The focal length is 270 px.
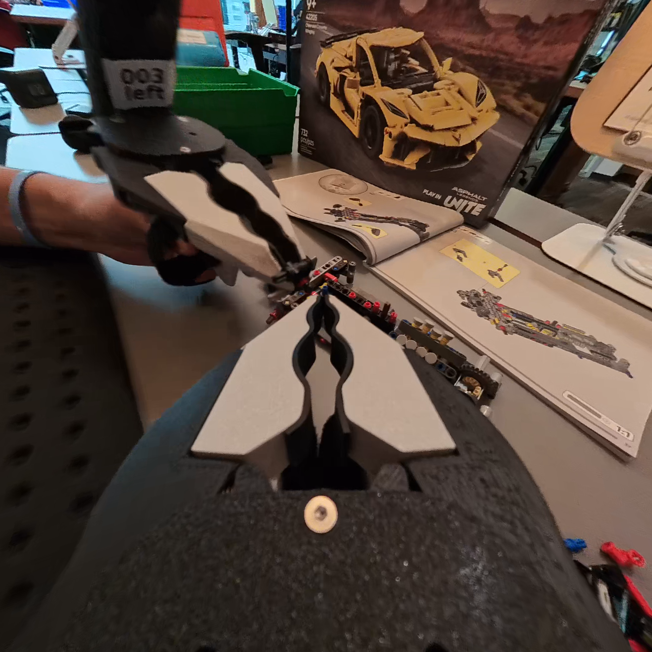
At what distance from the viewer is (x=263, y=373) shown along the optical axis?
0.086 m

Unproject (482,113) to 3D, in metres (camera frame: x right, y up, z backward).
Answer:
(0.192, 0.261, -0.336)

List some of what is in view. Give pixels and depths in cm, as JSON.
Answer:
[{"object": "chassis", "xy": [363, 303], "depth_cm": 22.8}, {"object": "green bin", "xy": [240, 106], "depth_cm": 44.8}]

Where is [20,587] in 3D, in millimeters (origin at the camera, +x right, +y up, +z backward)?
(-127, -109, -113)

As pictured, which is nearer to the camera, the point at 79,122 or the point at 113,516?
the point at 113,516

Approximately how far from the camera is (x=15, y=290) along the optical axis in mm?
221

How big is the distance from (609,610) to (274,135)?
0.666m

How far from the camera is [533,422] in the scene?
20.6cm

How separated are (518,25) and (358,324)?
403 mm

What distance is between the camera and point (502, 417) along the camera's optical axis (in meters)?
0.206

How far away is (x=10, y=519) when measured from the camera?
128mm

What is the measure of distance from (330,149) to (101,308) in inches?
18.00

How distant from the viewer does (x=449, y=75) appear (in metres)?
0.339

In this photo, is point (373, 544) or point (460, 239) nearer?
point (373, 544)

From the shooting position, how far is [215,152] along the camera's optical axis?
7.11 inches

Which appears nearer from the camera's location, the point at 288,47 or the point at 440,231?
the point at 440,231

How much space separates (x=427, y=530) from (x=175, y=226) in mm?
166

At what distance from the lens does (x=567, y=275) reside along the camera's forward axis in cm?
34.4
